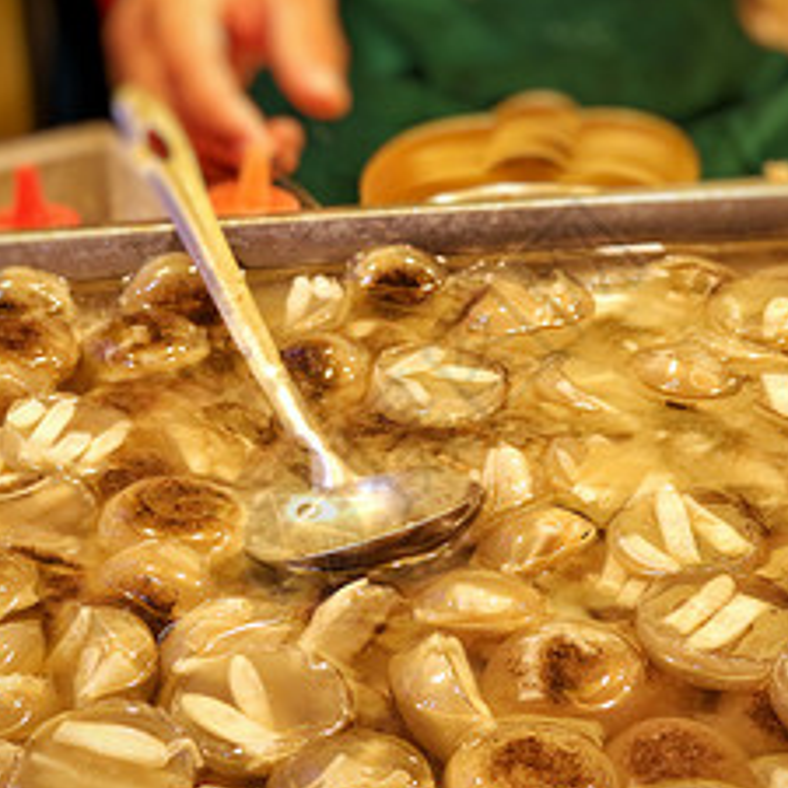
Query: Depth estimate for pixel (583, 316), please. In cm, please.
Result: 90.3
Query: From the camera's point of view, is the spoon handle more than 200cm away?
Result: no
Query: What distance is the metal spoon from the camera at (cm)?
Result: 82.2
